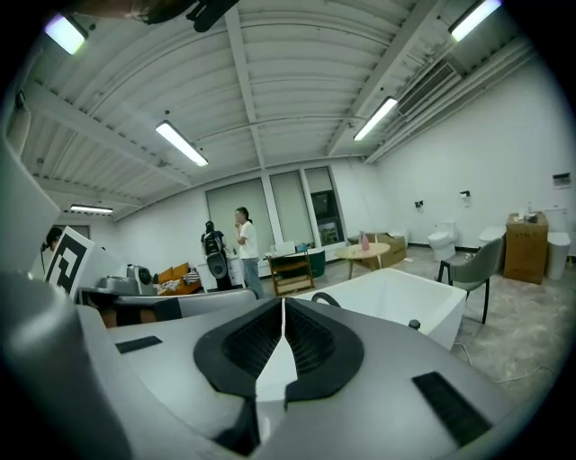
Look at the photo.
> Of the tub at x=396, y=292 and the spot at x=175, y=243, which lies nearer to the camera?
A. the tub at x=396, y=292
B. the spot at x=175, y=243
A
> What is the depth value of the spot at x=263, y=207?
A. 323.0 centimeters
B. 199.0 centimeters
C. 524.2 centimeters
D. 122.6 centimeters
A
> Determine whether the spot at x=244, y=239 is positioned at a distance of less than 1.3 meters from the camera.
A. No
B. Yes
A
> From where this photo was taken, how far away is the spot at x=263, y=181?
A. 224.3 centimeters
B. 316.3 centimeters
B
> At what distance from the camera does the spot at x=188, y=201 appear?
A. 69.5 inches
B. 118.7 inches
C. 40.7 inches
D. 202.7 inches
B
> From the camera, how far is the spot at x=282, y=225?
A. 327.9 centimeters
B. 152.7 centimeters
A
